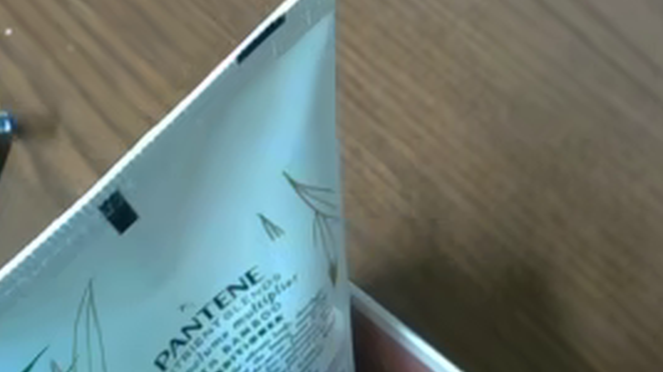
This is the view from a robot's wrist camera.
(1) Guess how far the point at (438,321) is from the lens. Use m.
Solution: It's 0.29 m away.
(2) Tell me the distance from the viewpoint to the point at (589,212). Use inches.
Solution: Roughly 12 in from the viewpoint.
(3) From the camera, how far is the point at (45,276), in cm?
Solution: I'd say 9 cm.
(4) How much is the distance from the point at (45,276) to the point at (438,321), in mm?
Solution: roughly 222 mm
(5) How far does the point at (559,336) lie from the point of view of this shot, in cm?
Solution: The point at (559,336) sits about 29 cm away.
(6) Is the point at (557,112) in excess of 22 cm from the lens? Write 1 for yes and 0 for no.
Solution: 1
